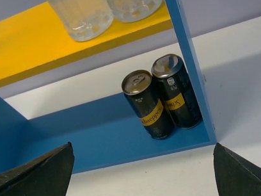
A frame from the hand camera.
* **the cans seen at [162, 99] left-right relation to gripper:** Right
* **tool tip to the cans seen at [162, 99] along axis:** 233 mm
